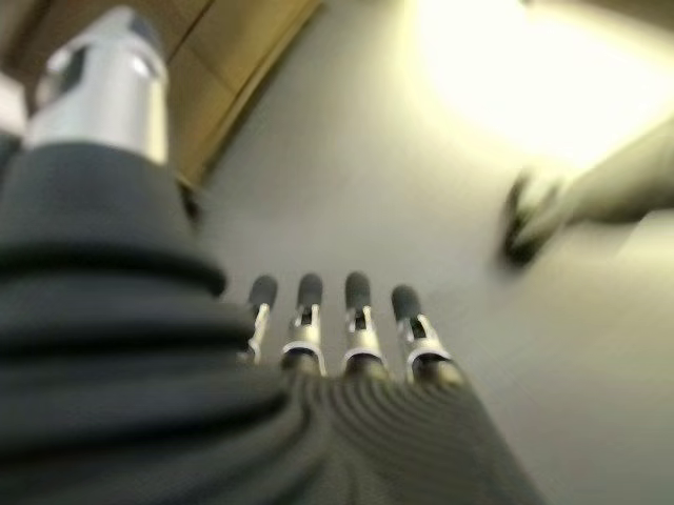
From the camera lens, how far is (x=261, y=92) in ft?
1.905

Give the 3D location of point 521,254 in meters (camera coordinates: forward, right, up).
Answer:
(0.438, 0.293, -0.001)

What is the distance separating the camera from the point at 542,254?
0.435 m

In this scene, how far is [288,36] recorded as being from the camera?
0.542 meters

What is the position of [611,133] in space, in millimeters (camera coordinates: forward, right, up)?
(416, 403, 163)

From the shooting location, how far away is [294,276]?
541 millimetres

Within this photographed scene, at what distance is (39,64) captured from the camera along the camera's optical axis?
0.303 metres

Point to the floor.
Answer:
[421, 188]

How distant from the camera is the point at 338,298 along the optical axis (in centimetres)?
51.4

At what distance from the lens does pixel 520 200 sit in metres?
0.439

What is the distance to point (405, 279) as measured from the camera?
485mm
